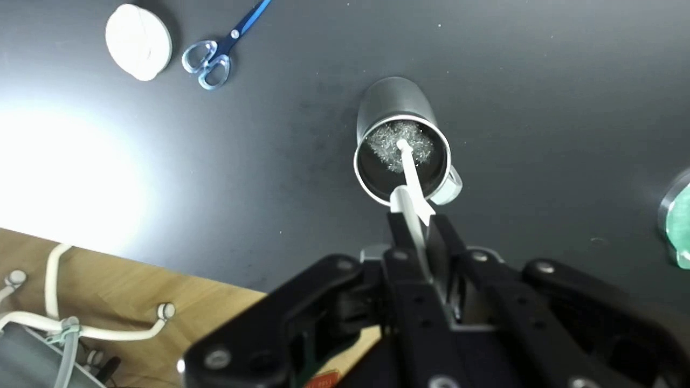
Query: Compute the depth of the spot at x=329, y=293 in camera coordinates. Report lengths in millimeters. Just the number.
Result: 108
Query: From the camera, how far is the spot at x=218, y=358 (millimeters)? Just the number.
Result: 83
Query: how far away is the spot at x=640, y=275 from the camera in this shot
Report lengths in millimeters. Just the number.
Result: 635
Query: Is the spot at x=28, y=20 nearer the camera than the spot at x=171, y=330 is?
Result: Yes.
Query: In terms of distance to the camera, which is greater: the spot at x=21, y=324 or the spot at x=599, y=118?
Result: spot at x=21, y=324
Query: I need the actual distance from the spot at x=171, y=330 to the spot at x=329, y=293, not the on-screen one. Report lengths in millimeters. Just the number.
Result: 1849
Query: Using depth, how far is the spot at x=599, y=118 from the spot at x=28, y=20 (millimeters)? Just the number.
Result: 805
